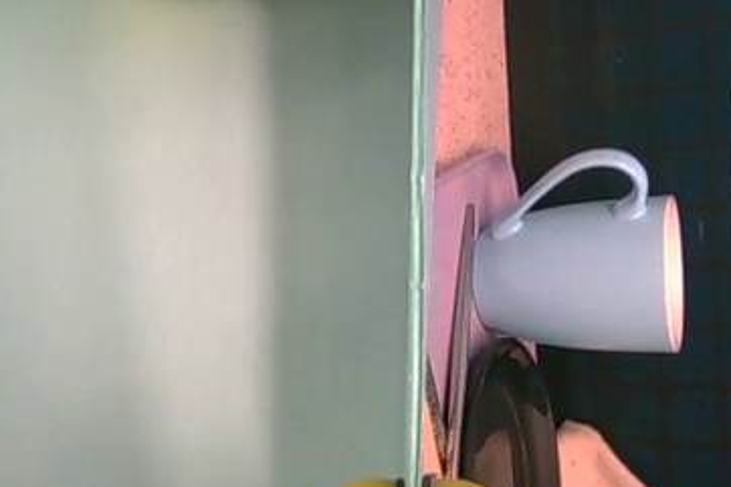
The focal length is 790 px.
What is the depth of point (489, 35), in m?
0.49
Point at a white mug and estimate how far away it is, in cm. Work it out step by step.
Position in the image: (580, 275)
Edge pixels: (579, 154), (579, 346)
Apparent span = 346 − 154 = 192 px
Physical span ≈ 10.2 cm
Depth = focal length × physical span / apparent span = 790 × 10.2 / 192 = 42.0 cm
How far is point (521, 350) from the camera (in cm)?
44.5
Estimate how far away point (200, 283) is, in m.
0.14
